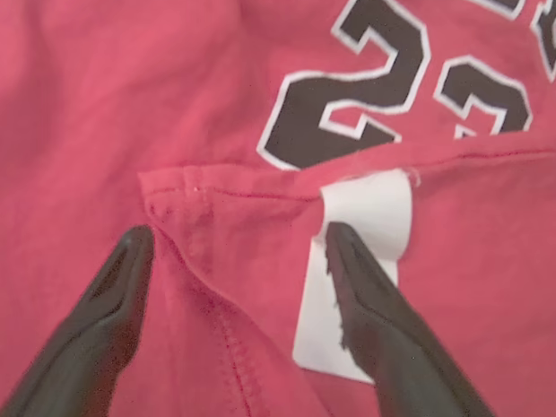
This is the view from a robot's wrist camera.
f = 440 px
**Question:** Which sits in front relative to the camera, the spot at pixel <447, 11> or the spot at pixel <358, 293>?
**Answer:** the spot at pixel <358, 293>

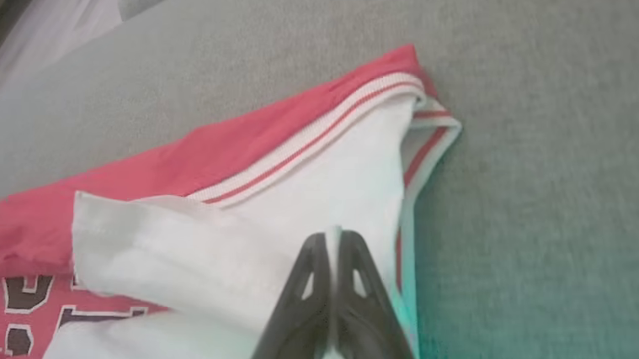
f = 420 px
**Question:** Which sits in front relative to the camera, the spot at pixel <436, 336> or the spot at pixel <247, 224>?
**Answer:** the spot at pixel <436, 336>

